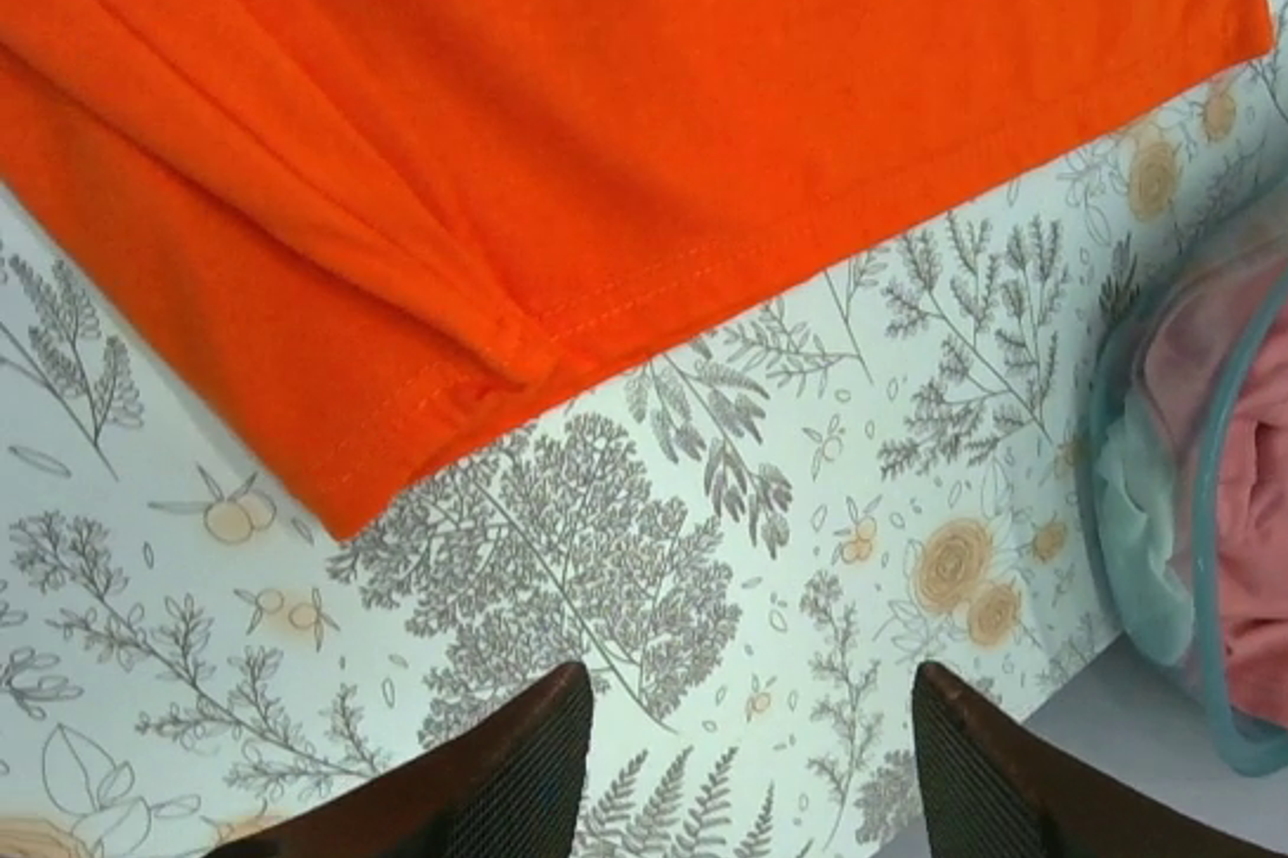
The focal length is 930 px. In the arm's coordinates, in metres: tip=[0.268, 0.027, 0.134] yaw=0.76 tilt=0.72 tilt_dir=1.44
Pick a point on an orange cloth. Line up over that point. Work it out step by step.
Orange cloth: pixel (395, 213)
Spot straight below the gripper: (484, 465)
Error right in the image: about -0.016 m
Error up in the image: about 0.064 m
Image right, in the arm's axes = (cos(yaw), sin(yaw)) = (cos(0.76), sin(0.76)) = (0.725, 0.689)
Image up, in the arm's axes = (-sin(yaw), cos(yaw)) = (-0.689, 0.725)
Move = error right * image right + error up * image up = -0.016 * (0.725, 0.689) + 0.064 * (-0.689, 0.725) = (-0.056, 0.035) m
New position = tip + move = (0.268, 0.027) + (-0.056, 0.035) = (0.212, 0.062) m
Distance to move = sqrt((-0.056)^2 + 0.035^2) = 0.066 m
Lined up already (within 0.02 m)? 0.066 >= 0.02, so no
